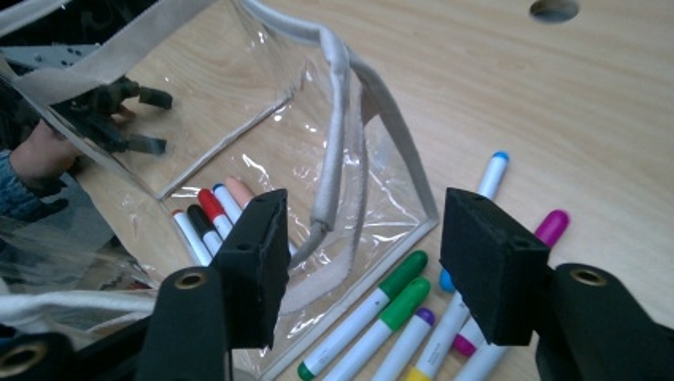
Query: How far from the camera would you say the spot at pixel 169,165 is? Roughly is fine.
Result: 42 centimeters
Query: How far from the camera would you say the spot at pixel 498,153 is? Roughly is fine.
Result: 31 centimeters
Query: How far from the camera would you say the spot at pixel 444,62 is? Roughly is fine.
Result: 39 centimeters
Query: How far from the camera would you say the spot at pixel 468,364 is? Roughly is fine.
Result: 24 centimeters
Query: How far from the camera would you say the spot at pixel 476,256 is? Roughly is fine.
Result: 9 centimeters
